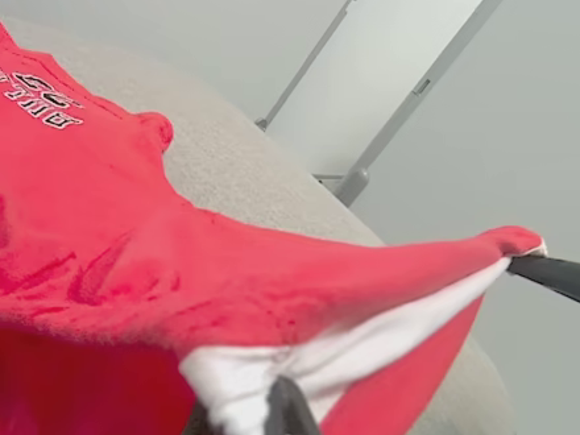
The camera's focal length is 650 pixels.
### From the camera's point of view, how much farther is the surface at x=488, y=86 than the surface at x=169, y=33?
Around 0.7ft deeper.

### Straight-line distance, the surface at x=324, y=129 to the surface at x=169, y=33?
I get 1.4ft.

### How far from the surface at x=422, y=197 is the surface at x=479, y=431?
Roughly 2.9ft in a straight line.

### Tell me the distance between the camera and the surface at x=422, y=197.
Roughly 4.3ft.

